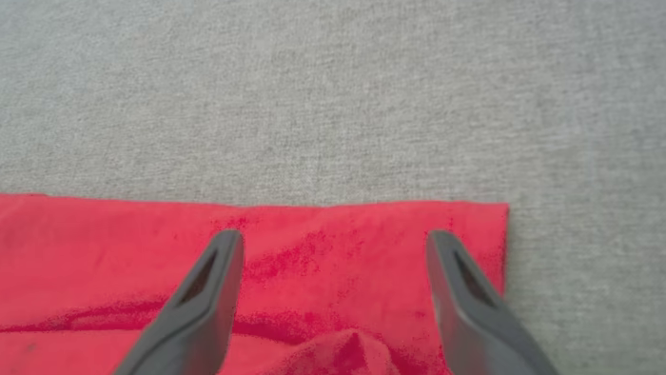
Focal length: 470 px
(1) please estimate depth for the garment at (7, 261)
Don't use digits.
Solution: twenty centimetres
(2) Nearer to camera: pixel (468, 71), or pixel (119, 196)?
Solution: pixel (468, 71)
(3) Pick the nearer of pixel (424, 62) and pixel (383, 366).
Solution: pixel (383, 366)
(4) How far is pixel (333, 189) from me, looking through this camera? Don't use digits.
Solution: seventeen centimetres
